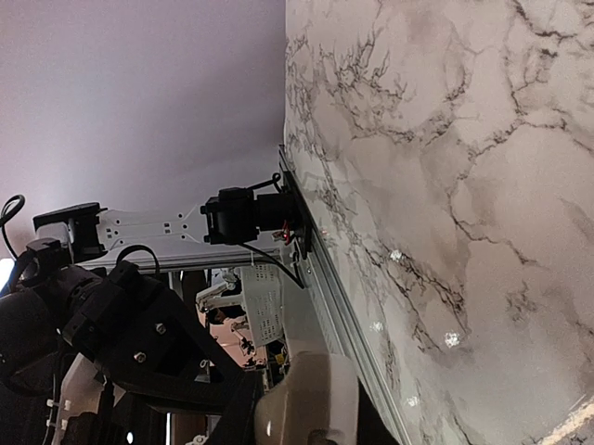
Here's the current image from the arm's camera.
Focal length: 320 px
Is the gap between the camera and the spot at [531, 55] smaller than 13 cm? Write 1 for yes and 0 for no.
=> 1
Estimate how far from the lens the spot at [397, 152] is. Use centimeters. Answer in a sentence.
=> From the lens, the spot at [397, 152] is about 19 cm away.
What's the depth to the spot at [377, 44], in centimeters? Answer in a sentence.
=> The distance between the lens and the spot at [377, 44] is 19 cm.
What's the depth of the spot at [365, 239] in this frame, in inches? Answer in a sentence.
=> Along the camera's viewing axis, the spot at [365, 239] is 10 in out.
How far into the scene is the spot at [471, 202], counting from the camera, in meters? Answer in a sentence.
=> Looking through the camera, the spot at [471, 202] is about 0.12 m away.
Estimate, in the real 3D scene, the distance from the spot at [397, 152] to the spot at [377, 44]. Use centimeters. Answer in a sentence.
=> From the spot at [397, 152] to the spot at [377, 44] it is 8 cm.
